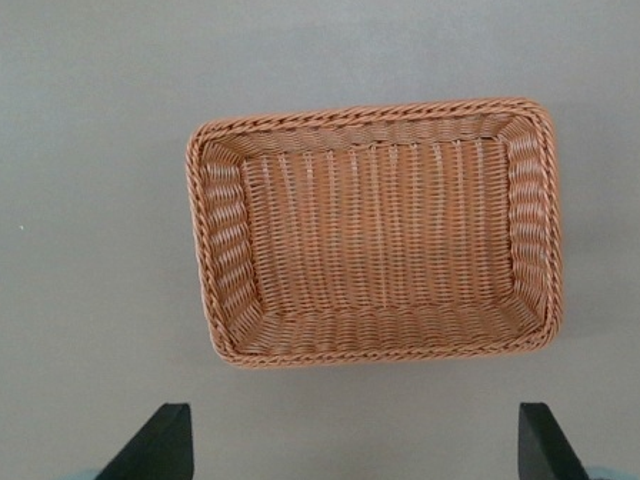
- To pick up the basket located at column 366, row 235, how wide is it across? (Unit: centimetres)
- 24.0 centimetres
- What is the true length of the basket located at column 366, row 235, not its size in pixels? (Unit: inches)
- 13.4 inches
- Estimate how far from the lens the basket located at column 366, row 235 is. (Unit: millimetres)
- 581 millimetres
